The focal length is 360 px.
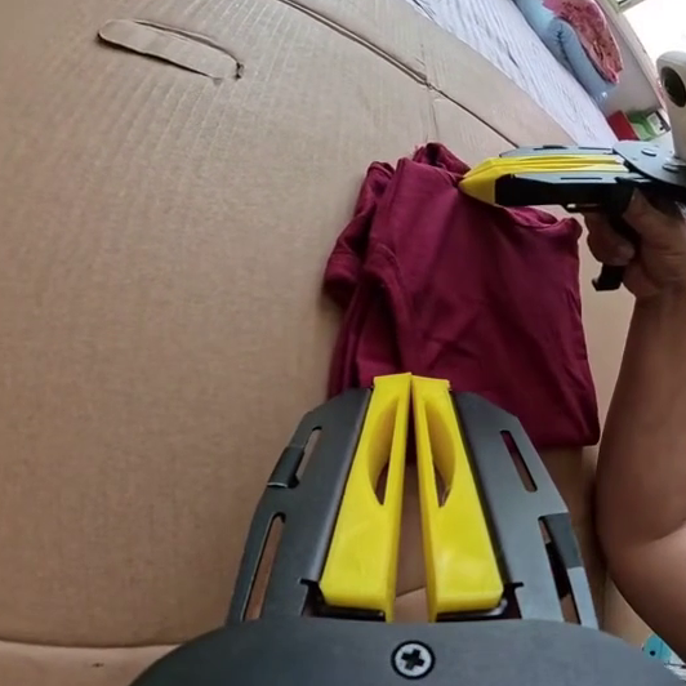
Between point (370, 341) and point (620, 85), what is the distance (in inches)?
132.58

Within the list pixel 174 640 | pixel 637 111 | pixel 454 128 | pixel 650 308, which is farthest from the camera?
pixel 637 111

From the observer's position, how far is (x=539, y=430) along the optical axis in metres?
0.282

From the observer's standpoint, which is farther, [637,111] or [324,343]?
[637,111]

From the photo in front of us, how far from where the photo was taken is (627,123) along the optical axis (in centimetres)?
208.3

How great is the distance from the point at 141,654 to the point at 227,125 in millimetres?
312

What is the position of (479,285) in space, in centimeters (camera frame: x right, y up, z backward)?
(10.8, 4.8, -27.9)

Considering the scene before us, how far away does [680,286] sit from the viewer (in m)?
0.219

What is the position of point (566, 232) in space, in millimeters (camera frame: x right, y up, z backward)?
(264, 141, -376)

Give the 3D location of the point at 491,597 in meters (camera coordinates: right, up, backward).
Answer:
(0.027, -0.049, -0.054)

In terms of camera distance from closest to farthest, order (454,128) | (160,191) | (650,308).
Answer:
(160,191) → (650,308) → (454,128)

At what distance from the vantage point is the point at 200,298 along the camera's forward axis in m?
0.189

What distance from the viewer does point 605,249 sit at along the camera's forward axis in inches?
9.42

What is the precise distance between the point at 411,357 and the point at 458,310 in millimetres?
65

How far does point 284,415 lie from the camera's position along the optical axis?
19.4 cm

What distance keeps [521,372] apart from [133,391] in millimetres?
285

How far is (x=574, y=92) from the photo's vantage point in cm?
127.3

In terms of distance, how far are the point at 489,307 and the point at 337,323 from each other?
0.440 feet

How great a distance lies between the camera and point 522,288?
31.1 centimetres

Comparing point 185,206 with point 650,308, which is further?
point 650,308

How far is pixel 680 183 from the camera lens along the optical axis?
0.556ft

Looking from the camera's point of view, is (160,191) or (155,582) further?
(160,191)
